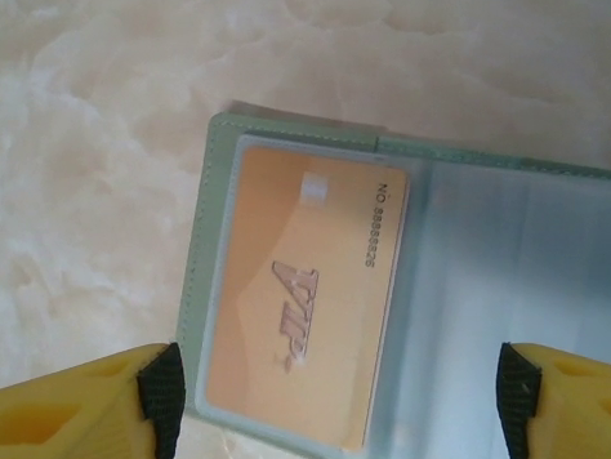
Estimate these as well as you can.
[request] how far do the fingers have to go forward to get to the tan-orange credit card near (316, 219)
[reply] 67 mm
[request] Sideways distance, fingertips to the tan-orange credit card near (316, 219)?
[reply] left 7 mm
